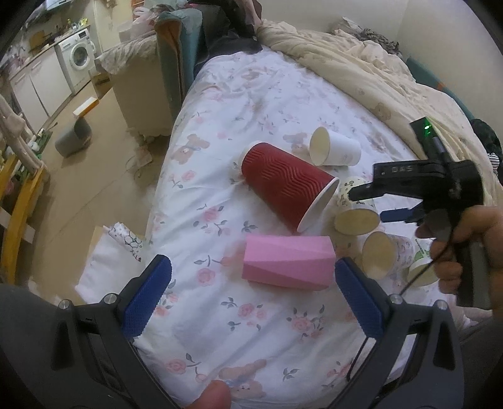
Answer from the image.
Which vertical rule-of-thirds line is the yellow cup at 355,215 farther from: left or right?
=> left
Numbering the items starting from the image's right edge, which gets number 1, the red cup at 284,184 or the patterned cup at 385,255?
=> the patterned cup
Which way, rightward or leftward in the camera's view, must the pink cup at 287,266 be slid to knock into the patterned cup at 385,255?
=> rightward
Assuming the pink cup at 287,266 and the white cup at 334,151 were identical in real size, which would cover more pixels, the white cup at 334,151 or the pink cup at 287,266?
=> the pink cup
